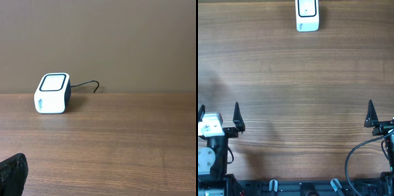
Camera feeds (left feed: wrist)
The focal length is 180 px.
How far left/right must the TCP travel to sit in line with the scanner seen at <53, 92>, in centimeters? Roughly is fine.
left by 17
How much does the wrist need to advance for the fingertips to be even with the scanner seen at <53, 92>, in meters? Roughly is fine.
0.39
